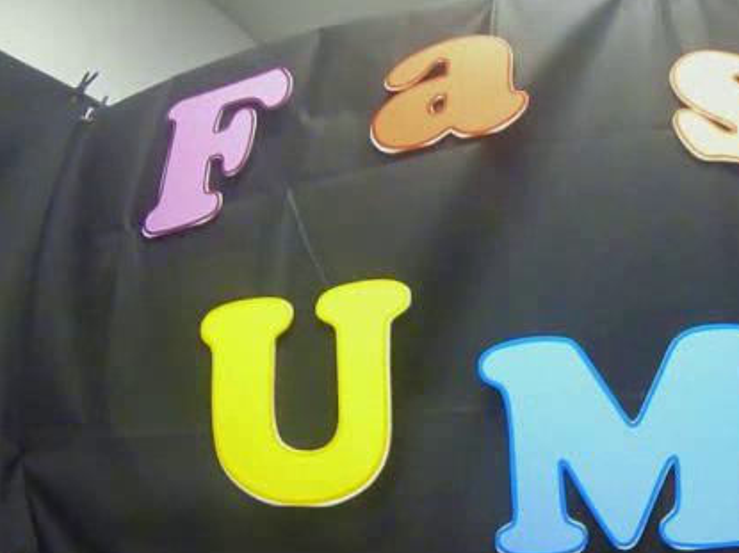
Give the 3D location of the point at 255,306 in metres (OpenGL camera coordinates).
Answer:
(-0.167, -0.041, -0.829)

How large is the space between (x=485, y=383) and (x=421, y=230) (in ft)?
0.813

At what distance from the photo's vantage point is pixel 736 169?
2.038ft

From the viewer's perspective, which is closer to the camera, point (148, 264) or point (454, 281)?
point (454, 281)

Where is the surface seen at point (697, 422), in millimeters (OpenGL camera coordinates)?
(370, -182, -549)

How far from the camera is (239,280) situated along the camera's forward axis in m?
0.868

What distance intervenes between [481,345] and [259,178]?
0.490 meters

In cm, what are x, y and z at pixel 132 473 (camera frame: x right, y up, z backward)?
(-41.0, -31.0, -82.8)

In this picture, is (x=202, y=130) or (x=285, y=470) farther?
(x=202, y=130)

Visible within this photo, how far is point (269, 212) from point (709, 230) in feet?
2.053

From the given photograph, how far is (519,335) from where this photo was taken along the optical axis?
67.2cm

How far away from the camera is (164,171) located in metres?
0.983

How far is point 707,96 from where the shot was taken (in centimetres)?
67.8

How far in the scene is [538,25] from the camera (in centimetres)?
82.2

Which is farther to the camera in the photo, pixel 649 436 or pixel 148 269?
pixel 148 269

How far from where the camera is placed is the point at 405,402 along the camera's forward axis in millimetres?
706

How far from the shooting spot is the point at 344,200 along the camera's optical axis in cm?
83.5

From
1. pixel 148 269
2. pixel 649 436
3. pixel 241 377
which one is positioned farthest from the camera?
pixel 148 269

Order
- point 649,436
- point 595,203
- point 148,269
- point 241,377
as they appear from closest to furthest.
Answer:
point 649,436 → point 595,203 → point 241,377 → point 148,269

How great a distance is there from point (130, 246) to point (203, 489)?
48.3 cm

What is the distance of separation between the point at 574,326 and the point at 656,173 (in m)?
0.256

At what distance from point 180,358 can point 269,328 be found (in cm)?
18.3

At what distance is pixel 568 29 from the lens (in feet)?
2.621
